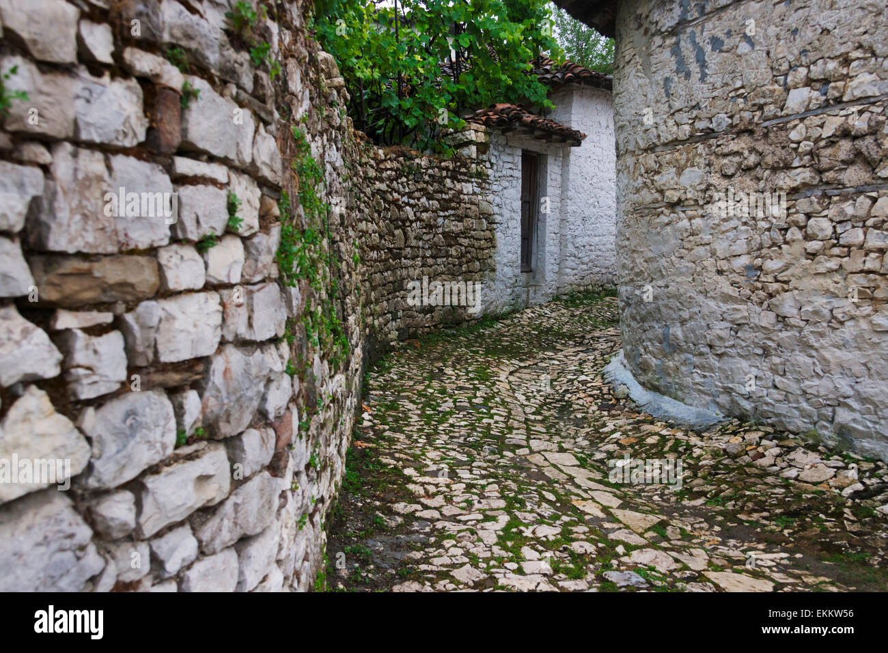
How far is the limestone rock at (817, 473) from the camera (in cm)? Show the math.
Opposite edges: (801, 480), (832, 468)
Actual size ≈ 20.7 cm
Size in the image = √((832 − 801)² + (480 − 468)²) = 33 px
Focal length ≈ 570 px
Depth = focal length × actual size / size in the image = 570 × 20.7 / 33 = 357.5 cm
